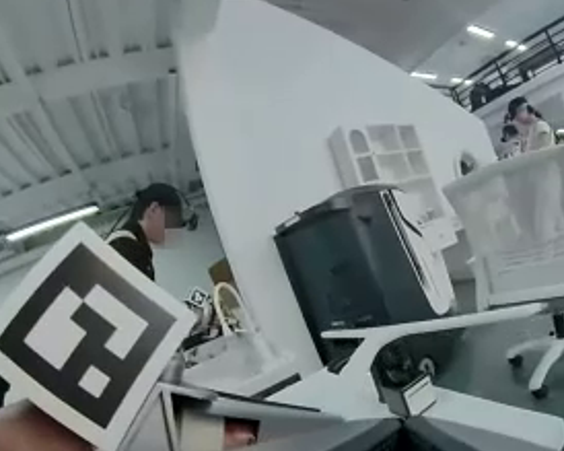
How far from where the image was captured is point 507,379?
0.922 m

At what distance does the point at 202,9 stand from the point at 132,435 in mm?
2091

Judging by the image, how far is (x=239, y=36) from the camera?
289.9 cm

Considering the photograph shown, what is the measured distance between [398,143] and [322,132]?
80.2 cm

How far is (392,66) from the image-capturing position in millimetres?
3528

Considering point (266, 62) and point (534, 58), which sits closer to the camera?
point (266, 62)

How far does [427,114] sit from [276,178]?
7.236 feet

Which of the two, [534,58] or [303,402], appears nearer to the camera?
[303,402]

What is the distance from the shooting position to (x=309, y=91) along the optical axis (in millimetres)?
3026

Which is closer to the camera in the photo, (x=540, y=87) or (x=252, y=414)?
(x=252, y=414)

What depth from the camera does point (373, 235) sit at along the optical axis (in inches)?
55.48

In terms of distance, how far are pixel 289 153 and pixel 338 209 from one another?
4.940ft

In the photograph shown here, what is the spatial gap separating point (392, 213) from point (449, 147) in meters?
2.642

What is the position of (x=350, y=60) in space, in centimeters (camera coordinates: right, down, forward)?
(66.3, -187.0, 331.7)

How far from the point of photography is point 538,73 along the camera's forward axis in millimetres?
3764

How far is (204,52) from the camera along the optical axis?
1.883m

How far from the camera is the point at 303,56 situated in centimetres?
311.4

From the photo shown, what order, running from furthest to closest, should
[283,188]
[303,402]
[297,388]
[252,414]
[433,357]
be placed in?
[283,188]
[433,357]
[297,388]
[303,402]
[252,414]

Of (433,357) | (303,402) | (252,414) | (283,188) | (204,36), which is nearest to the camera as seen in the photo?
(252,414)

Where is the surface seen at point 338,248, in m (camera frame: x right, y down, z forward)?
(0.255, 0.103, 1.430)

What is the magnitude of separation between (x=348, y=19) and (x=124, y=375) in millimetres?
7041

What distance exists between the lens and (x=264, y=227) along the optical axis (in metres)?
1.767

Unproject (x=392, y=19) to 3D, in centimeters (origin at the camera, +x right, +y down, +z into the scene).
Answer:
(191.8, -431.3, 563.1)
